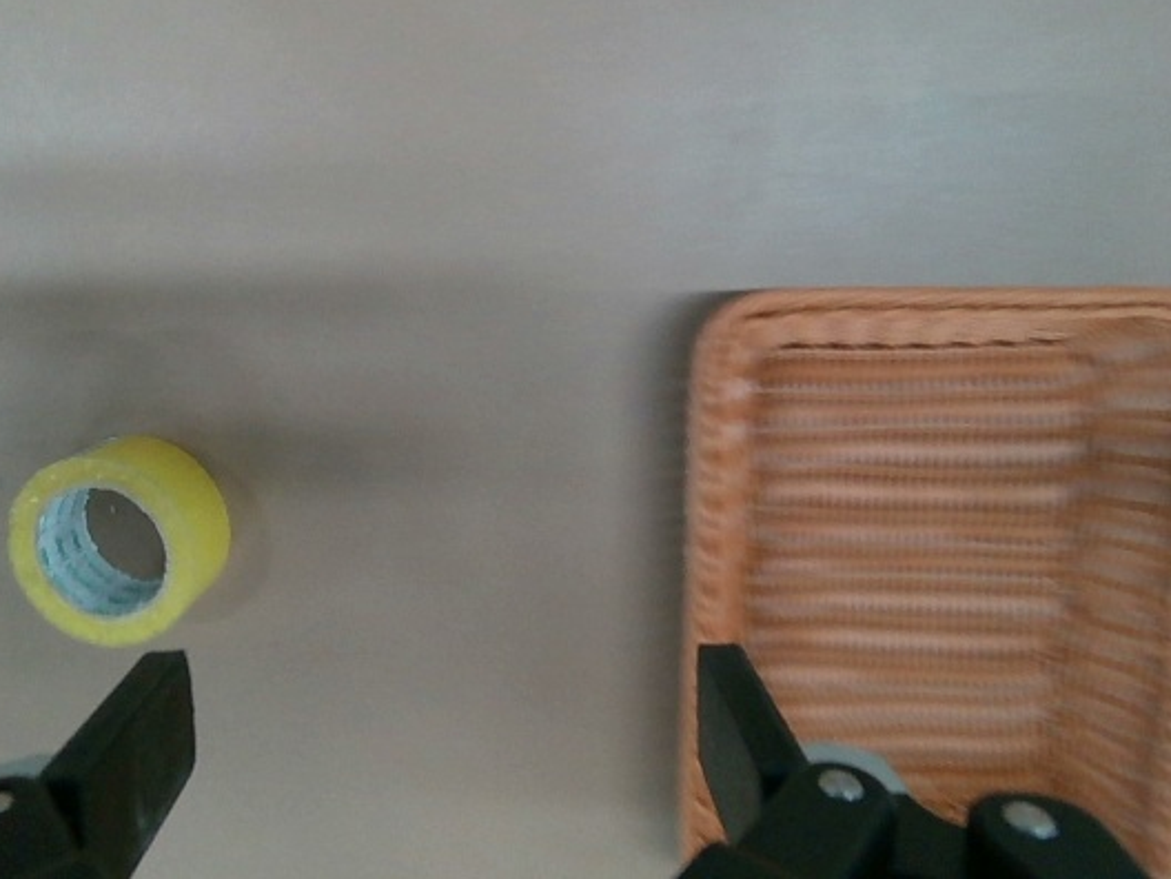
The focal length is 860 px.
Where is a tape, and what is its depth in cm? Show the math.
Position in the image: (85, 595)
Endpoints: (78, 456), (164, 629)
Apparent size = sqrt((164 - 78)**2 + (629 - 456)**2) = 193 px
True size ~ 10.5 cm
Distance from the camera = focal length * true size / apparent size = 860 * 10.5 / 193 = 46.8 cm
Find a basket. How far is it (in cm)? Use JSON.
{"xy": [948, 480], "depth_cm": 45.8}
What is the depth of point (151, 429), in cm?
50.3
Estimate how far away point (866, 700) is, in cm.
47.7
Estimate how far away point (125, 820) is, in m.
0.122
